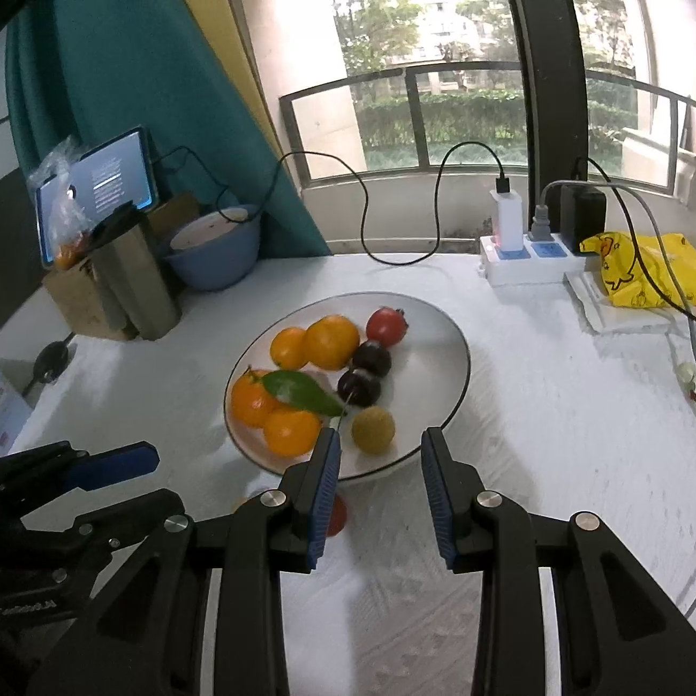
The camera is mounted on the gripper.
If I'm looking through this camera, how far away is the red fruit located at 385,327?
10.0 inches
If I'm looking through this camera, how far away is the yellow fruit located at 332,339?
9.1 inches
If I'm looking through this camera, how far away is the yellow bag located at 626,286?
8.1 inches
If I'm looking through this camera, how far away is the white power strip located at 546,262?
11.5 inches
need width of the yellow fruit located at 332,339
1.5 inches
